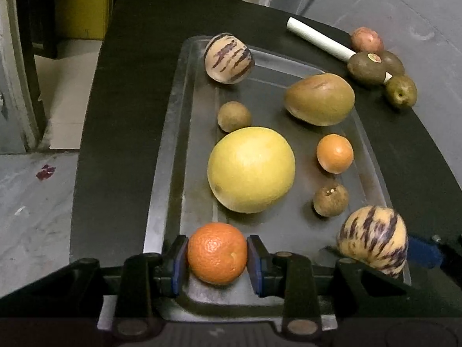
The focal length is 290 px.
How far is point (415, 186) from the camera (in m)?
0.283
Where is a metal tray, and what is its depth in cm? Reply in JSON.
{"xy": [172, 144], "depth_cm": 20.2}
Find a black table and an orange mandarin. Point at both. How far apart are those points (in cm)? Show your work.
Black table: pixel (121, 119), depth ≈ 22.6 cm
Orange mandarin: pixel (216, 252), depth ≈ 13.6 cm
Gap in the image plane ≈ 11.4 cm
Depth gap = 22.6 - 13.6 = 9.0 cm
Total distance = √(gap in the image plane² + depth gap²) = √(11.4² + 9.0²) = 14.5 cm
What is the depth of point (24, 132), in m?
0.898
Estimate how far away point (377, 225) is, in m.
0.147
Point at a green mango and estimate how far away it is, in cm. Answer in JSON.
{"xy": [319, 99], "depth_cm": 25.0}
